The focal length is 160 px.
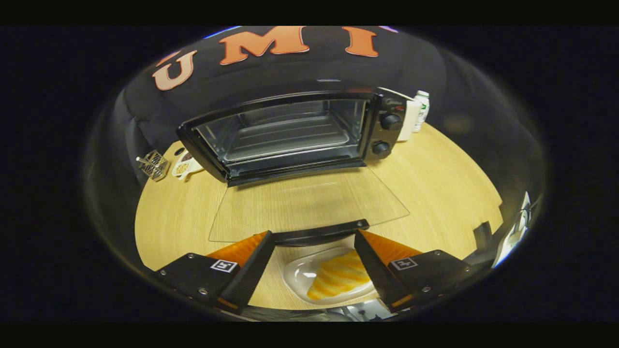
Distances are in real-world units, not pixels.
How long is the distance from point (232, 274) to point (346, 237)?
0.19 metres

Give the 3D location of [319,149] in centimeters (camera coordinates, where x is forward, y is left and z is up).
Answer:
(29.6, -1.2, 6.8)

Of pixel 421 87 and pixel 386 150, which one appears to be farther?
pixel 421 87

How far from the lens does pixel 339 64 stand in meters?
0.47

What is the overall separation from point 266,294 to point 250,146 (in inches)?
12.62

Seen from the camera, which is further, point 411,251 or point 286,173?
point 286,173

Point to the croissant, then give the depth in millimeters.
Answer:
(338, 275), 178 millimeters

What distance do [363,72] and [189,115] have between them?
674mm

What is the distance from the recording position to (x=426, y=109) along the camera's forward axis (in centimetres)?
37.4

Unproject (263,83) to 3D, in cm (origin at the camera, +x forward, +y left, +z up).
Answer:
(50.7, 20.2, 44.9)

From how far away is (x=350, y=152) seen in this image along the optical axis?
0.31 meters

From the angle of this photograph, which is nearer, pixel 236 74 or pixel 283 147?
pixel 283 147

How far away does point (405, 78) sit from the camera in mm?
517

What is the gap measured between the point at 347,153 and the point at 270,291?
323mm

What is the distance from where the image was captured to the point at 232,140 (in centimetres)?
32.0

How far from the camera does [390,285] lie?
6.0cm

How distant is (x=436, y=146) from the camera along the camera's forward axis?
40.4 cm

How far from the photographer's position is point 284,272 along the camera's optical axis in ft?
0.65
